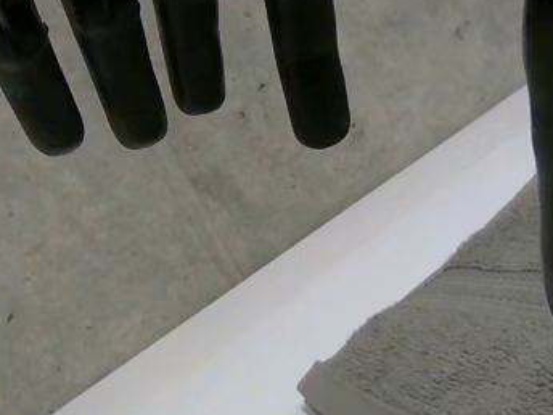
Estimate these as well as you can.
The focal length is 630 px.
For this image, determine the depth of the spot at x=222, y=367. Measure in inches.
19.6 inches
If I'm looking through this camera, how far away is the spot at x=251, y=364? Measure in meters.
0.476 meters
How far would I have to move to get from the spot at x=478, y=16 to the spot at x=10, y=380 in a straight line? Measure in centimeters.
69.5 centimeters
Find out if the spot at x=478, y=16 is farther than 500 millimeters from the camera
Yes
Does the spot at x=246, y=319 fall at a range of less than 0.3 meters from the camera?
No
